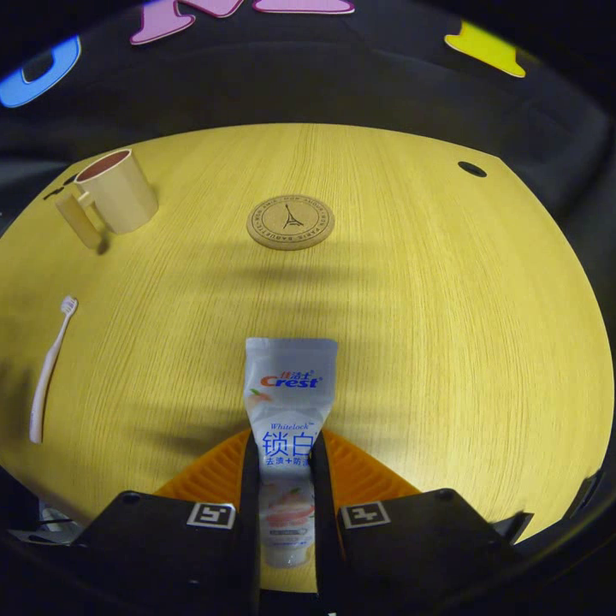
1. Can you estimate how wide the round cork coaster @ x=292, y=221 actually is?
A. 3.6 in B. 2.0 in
A.
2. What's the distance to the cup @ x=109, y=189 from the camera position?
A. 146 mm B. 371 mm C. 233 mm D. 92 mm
C.
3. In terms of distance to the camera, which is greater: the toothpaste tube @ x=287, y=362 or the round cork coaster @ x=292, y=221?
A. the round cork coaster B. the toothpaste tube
A.
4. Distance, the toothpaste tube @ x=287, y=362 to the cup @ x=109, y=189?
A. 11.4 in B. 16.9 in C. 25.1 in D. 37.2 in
A.
